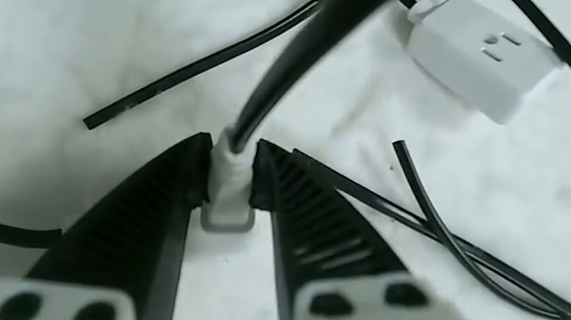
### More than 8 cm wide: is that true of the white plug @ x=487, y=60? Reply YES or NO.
NO.

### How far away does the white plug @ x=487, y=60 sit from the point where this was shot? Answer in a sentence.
The estimated depth of the white plug @ x=487, y=60 from the camera is 16.6 cm.

